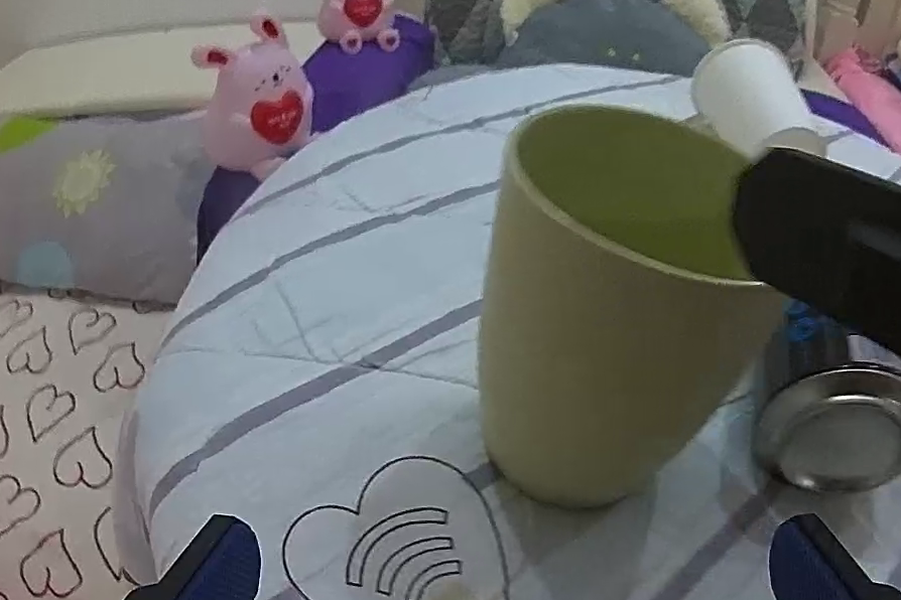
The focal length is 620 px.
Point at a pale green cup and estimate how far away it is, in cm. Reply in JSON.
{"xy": [622, 318], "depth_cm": 12.4}
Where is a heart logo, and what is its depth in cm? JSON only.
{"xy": [409, 563], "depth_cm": 16.8}
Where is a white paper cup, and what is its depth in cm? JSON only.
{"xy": [745, 91], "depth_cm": 33.6}
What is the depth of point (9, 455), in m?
0.59
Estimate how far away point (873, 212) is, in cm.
6.1
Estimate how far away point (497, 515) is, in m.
0.18
